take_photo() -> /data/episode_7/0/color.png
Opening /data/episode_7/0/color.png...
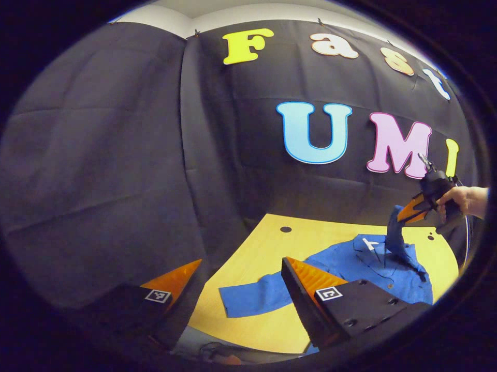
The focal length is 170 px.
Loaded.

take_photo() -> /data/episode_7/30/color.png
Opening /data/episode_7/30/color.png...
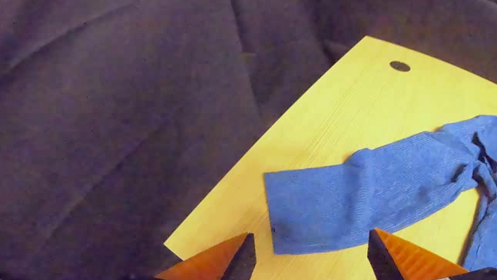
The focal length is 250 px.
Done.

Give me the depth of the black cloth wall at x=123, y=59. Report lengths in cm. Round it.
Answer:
Estimated at 47 cm.
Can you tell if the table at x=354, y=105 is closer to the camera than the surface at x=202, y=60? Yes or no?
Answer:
yes
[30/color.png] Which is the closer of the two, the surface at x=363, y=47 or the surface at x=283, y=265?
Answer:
Looks like the surface at x=283, y=265.
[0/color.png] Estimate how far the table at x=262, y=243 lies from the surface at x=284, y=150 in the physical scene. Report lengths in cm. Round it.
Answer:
Straight line: 45 cm.
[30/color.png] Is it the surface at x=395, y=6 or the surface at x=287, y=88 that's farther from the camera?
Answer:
The surface at x=287, y=88.
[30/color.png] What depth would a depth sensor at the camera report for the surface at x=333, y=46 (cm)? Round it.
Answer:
Maybe 69 cm.
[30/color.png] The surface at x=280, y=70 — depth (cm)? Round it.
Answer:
That's 77 cm.
